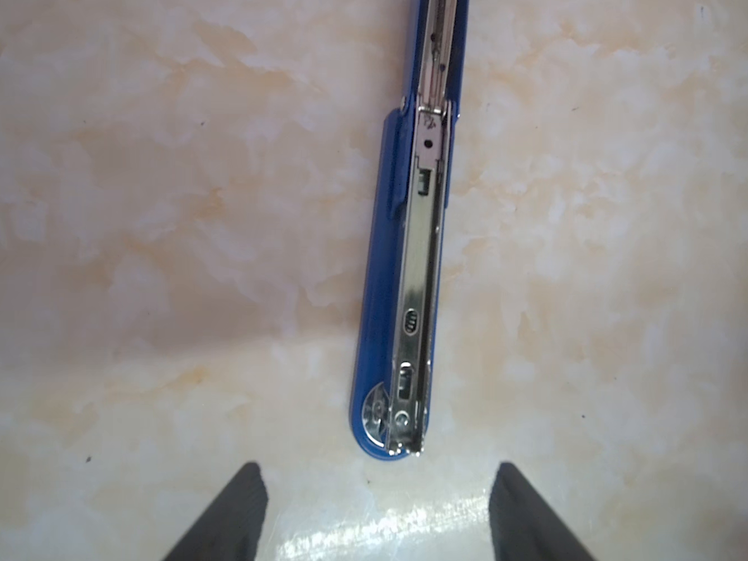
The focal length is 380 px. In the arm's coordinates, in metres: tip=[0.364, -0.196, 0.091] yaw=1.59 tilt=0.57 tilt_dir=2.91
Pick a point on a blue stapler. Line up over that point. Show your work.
Blue stapler: at (405, 284)
Where the gripper would land: (345, 401)
Error right in the image ≈ 0.023 m
Error up in the image ≈ 0.050 m
Image right, in the arm's axes = (cos(yaw), sin(yaw)) = (cos(1.59), sin(1.59)) = (-0.019, 1.000)
Image up, in the arm's axes = (-sin(yaw), cos(yaw)) = (-1.000, -0.019)
Move = error right × image right + error up × image up = 0.023 × (-0.019, 1.000) + 0.050 × (-1.000, -0.019) = (-0.050, 0.022) m
Target = tip + move = (0.364, -0.196) + (-0.050, 0.022) = (0.314, -0.174) m
Distance to move = √((-0.050)² + 0.022²) = 0.055 m
Lined up before moving (within 0.02 m)? 0.055 ≥ 0.02, so no
